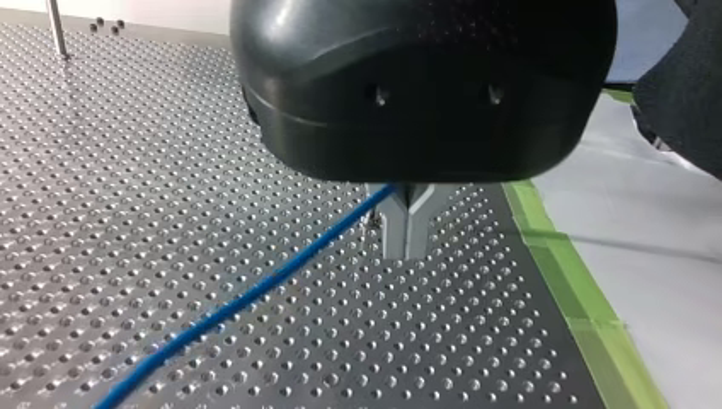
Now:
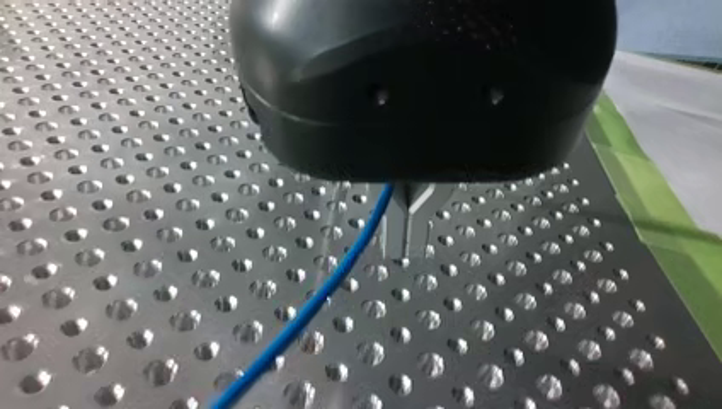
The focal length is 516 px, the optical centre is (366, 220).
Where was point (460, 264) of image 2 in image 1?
[436, 270]
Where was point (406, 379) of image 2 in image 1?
[422, 324]
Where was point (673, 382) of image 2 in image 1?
[531, 313]
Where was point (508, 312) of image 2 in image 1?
[460, 290]
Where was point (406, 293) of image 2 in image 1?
[414, 288]
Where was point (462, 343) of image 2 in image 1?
[442, 307]
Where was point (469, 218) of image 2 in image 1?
[437, 243]
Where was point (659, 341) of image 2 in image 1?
[527, 295]
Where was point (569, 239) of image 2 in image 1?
[487, 248]
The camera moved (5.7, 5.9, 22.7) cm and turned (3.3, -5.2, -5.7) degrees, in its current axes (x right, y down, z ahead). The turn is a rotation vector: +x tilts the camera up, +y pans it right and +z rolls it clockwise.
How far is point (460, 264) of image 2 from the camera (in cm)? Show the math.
Same point in image 1: (436, 270)
Lens distortion: small
With the camera's turn undone = (436, 270) rotated by (-3.3, 5.2, 5.7) degrees = (478, 310)
Parallax in y = 310 - 264 = 46 px
Pixels from centre = 310 - 220 = 90 px
Depth = (focal length · move down - pixels from centre · move ahead) / parallax = (516 · 5.9 - 90 · 22.7) / 46 = (3044.4 - 2043) / 46 = 1001.4 / 46 = 21.8 cm
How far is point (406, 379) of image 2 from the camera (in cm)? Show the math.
Same point in image 1: (422, 324)
Lens distortion: small
With the camera's turn undone = (422, 324) rotated by (-3.3, 5.2, 5.7) degrees = (459, 364)
Parallax in x = 459 - 406 = 53 px
Pixels from centre = 459 - 366 = 93 px
Depth = (focal length · move right - pixels from centre · move ahead) / parallax = (516 · 5.7 - 93 · 22.7) / 53 = (2941.2 - 2111.1) / 53 = 830.1 / 53 = 15.7 cm
